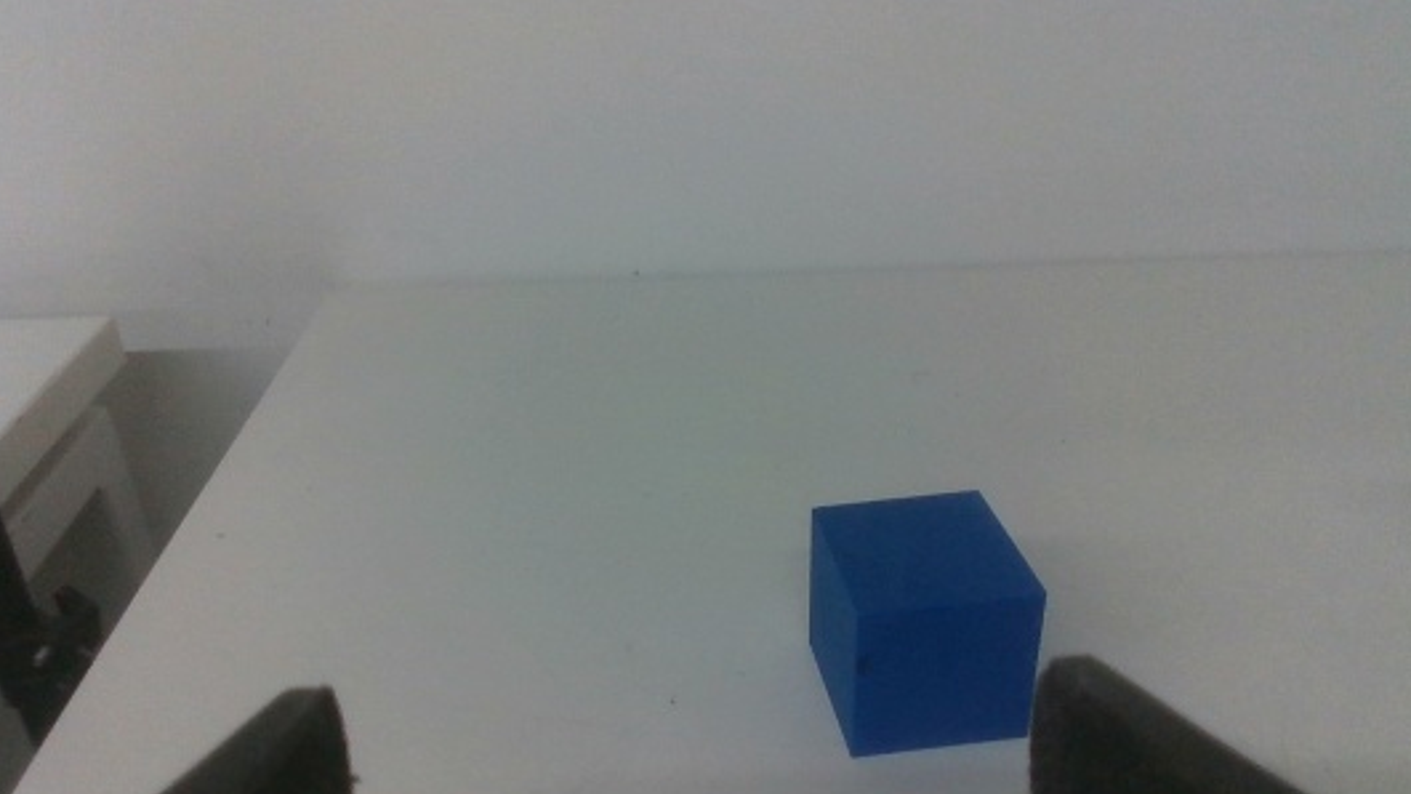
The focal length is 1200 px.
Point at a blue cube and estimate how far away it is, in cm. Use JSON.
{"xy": [922, 584], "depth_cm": 31.2}
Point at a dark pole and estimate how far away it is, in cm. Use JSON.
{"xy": [35, 662], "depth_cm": 48.1}
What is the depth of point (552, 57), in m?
0.589
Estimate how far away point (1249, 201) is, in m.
0.614
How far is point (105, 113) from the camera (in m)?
0.610
